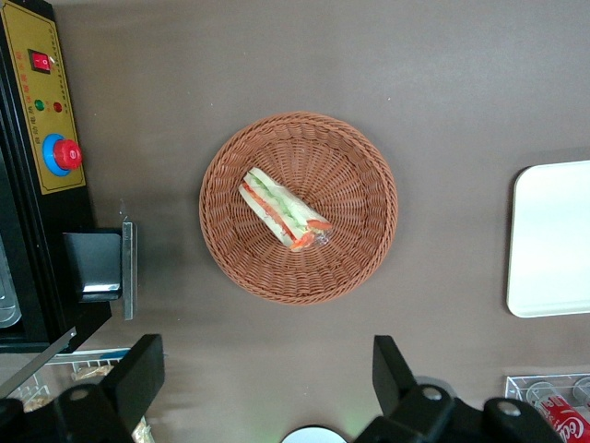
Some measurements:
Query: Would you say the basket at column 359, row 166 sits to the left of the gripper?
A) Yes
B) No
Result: B)
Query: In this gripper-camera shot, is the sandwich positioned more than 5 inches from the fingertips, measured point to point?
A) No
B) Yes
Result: B)
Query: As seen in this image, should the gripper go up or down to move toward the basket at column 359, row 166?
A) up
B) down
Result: A)
